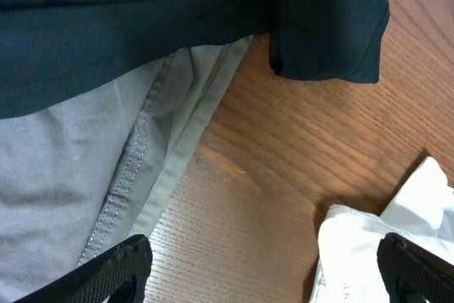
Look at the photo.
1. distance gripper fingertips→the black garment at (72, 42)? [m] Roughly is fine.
roughly 0.14 m
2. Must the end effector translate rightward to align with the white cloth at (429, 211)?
yes
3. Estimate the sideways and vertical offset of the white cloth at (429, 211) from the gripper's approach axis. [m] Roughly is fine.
right 0.16 m, down 0.10 m
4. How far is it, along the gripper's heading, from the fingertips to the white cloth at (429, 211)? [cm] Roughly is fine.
roughly 14 cm
